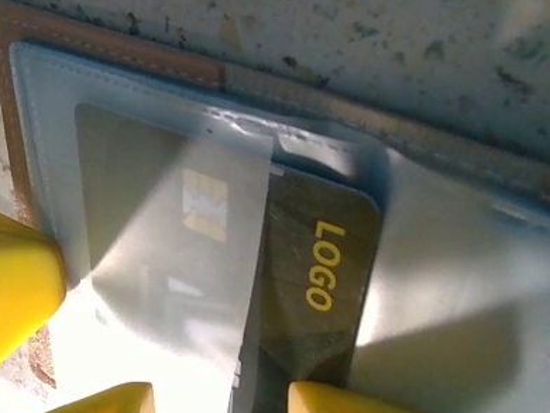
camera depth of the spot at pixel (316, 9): 7.0 cm
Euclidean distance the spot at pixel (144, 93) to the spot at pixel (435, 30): 4.7 cm
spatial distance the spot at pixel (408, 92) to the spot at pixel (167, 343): 7.4 cm
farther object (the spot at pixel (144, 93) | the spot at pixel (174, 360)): The spot at pixel (174, 360)
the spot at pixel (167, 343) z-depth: 11.6 cm
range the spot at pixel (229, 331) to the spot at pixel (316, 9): 5.9 cm
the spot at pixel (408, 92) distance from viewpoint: 6.9 cm
